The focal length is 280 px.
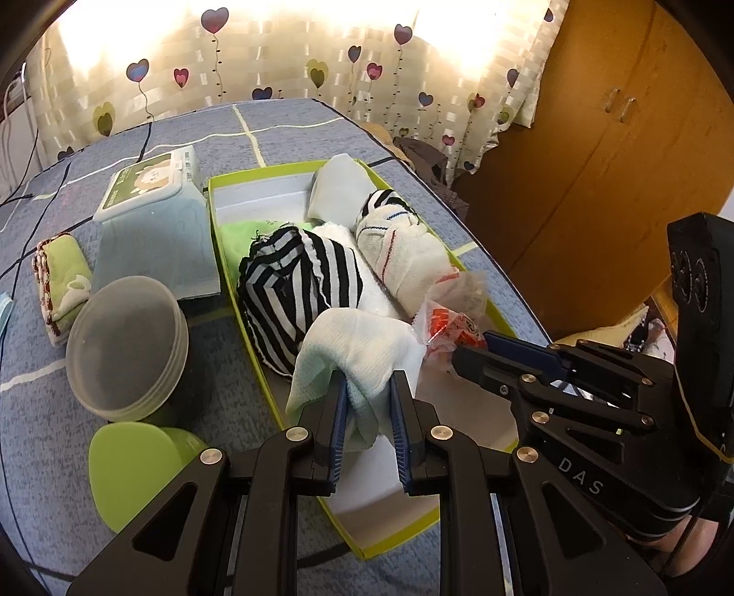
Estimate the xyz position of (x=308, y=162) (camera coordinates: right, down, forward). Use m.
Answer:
(-0.052, -0.136, 0.236)

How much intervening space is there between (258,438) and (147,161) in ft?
0.724

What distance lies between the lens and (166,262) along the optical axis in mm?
129

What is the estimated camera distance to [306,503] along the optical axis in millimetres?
119

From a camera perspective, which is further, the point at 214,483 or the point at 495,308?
the point at 495,308

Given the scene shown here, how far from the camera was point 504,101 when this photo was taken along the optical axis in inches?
23.65

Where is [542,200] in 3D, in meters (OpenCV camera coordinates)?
(0.567, -0.345, 0.728)

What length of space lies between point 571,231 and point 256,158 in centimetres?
86.2

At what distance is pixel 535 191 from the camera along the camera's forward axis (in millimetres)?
737

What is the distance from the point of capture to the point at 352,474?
132 mm

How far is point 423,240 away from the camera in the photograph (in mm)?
169

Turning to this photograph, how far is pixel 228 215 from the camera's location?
0.216 meters

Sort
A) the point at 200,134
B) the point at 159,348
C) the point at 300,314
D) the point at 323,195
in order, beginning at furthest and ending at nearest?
the point at 200,134 > the point at 323,195 > the point at 300,314 > the point at 159,348

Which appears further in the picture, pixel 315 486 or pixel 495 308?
pixel 495 308

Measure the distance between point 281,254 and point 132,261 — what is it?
0.090 meters

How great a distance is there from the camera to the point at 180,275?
0.134m

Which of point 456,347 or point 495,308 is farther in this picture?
point 495,308

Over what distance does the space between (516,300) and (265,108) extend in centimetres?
50.5

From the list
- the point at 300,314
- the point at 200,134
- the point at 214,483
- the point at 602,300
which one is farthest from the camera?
the point at 602,300

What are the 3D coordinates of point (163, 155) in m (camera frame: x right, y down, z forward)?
(-0.163, -0.123, 0.160)

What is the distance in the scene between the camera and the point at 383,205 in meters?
0.196

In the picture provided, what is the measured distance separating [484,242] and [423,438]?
1053mm

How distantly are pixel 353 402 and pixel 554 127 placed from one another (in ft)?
3.136
